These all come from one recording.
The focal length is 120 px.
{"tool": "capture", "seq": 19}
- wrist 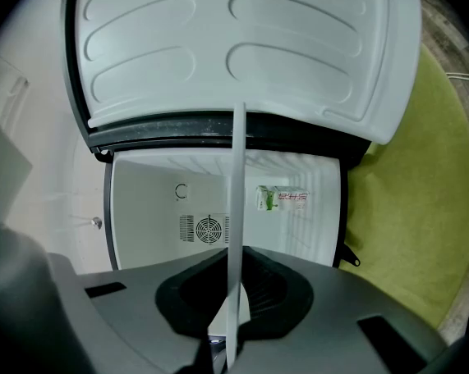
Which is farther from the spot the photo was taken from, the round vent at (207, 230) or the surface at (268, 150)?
round vent at (207, 230)

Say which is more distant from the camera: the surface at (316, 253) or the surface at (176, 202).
surface at (176, 202)

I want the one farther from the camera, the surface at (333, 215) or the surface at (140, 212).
surface at (140, 212)

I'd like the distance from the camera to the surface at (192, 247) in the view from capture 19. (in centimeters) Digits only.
37.4

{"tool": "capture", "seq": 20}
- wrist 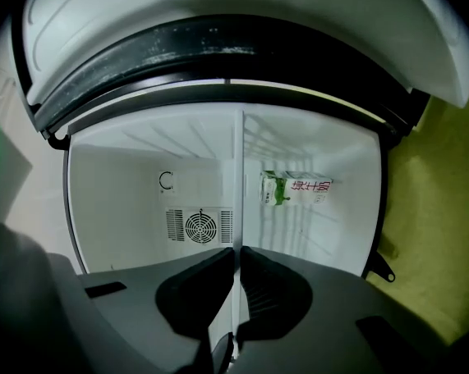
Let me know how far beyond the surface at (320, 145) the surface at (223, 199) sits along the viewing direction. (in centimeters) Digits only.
14.8

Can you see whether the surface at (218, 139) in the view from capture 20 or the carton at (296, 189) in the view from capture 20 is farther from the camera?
carton at (296, 189) in the view from capture 20

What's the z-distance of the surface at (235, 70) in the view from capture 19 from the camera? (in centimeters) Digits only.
9.2

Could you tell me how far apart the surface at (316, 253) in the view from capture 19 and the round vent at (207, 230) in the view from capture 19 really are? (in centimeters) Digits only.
29.9

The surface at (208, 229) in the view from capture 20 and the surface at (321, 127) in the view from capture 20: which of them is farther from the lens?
surface at (208, 229) in the view from capture 20

